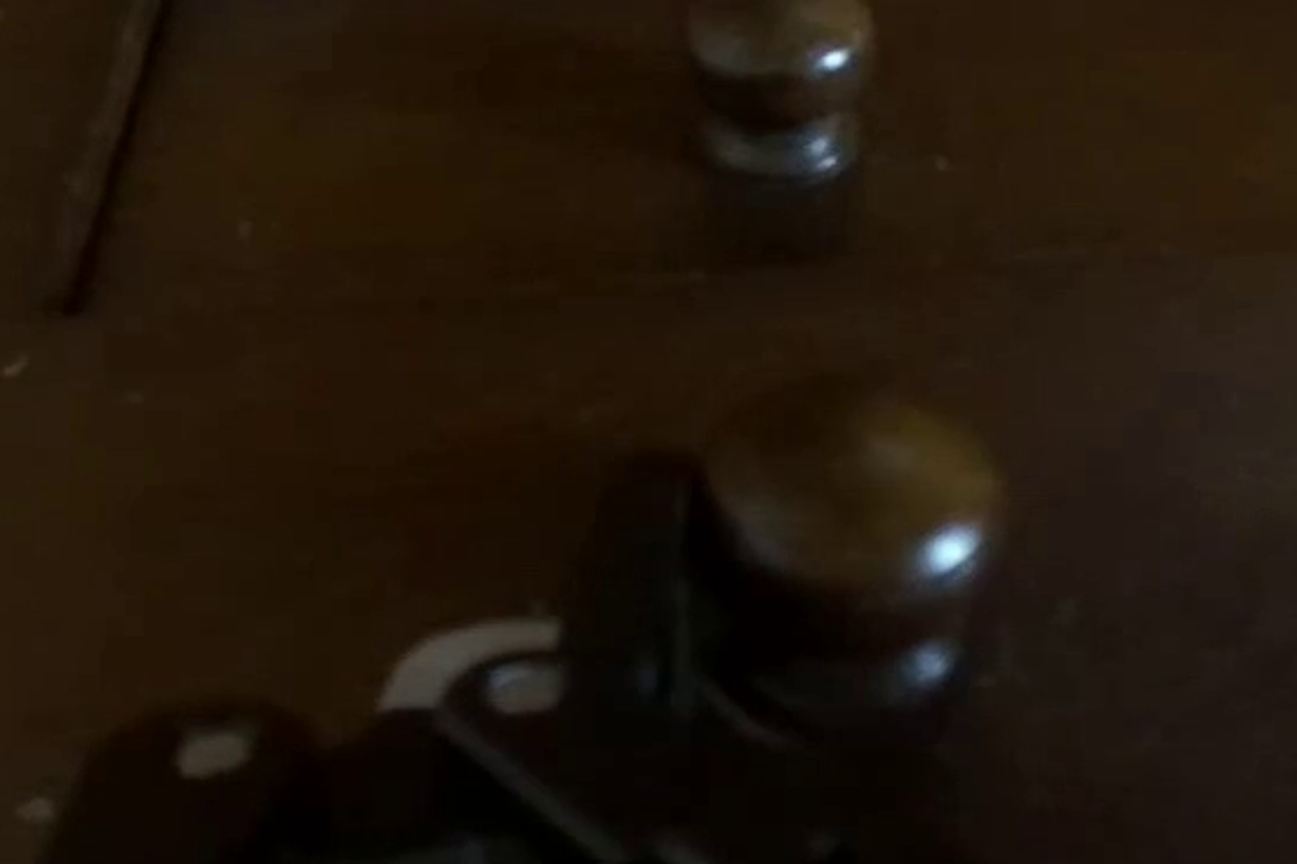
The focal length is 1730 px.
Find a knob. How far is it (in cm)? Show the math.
Position in the image: (785, 17)
Edge pixels: (695, 72), (867, 72)
Size in pixels = 867 - 695 = 172 px
Real size: about 2.3 cm
Distance from the camera = focal length * real size / size in pixels = 1730 * 2.3 / 172 = 23.1 cm
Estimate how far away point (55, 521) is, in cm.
18.4
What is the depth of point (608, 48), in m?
0.255
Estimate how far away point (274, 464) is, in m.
0.190
